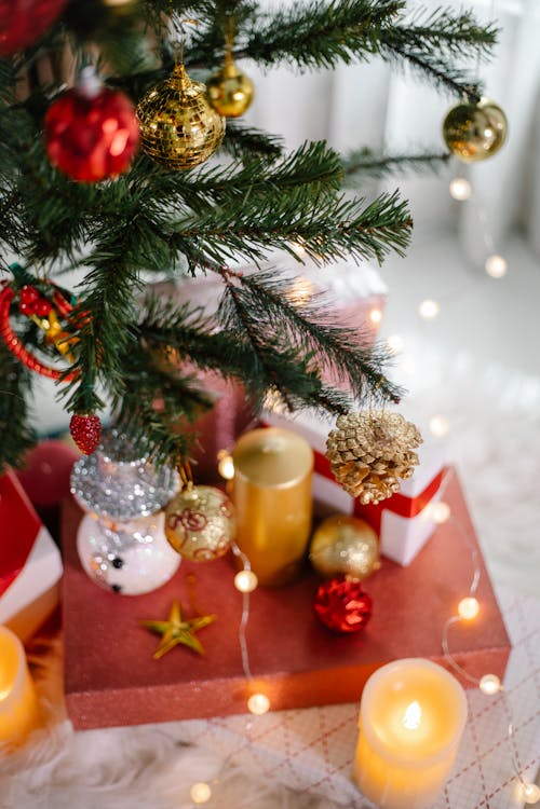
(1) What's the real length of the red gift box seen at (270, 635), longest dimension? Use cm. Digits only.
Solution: 36
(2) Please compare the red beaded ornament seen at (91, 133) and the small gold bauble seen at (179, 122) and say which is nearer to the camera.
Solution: red beaded ornament
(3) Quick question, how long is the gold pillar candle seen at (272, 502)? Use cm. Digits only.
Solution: 13
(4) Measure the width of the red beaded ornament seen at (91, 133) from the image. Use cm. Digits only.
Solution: 5
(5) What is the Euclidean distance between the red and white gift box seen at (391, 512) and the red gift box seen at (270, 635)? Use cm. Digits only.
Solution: 15
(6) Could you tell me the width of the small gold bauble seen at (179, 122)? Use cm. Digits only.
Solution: 6
